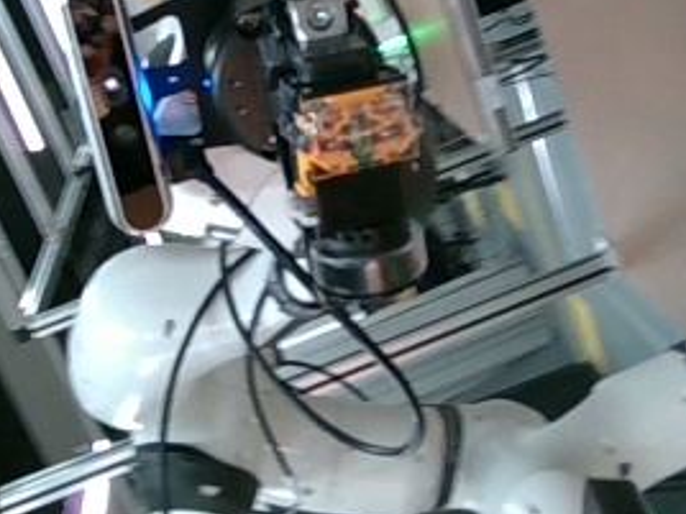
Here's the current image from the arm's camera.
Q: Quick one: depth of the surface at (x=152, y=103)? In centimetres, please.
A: About 51.0 centimetres from the camera.
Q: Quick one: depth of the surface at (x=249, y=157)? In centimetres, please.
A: About 52.9 centimetres from the camera.
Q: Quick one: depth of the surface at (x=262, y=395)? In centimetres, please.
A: About 91.1 centimetres from the camera.
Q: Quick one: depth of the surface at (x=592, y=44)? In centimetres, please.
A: About 133.1 centimetres from the camera.
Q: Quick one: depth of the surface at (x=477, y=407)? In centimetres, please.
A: About 103.1 centimetres from the camera.
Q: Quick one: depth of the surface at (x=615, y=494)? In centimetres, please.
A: About 14.1 centimetres from the camera.
